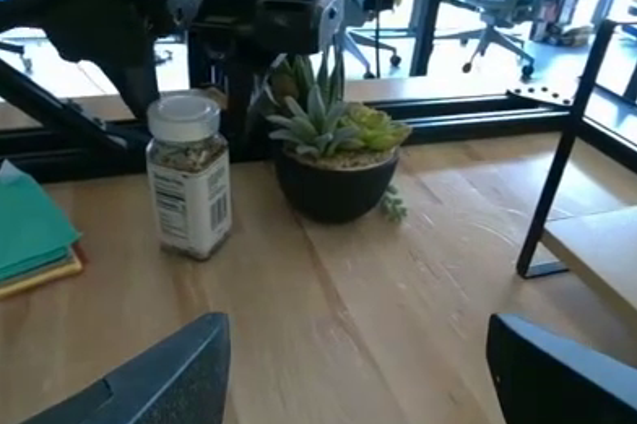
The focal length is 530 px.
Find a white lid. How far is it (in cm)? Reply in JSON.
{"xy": [181, 114], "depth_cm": 32.6}
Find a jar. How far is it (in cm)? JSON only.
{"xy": [189, 151], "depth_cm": 33.9}
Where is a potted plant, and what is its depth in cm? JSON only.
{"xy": [337, 138], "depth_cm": 38.1}
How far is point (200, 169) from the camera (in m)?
0.345
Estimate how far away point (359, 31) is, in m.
2.950
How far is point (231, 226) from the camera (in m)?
0.418
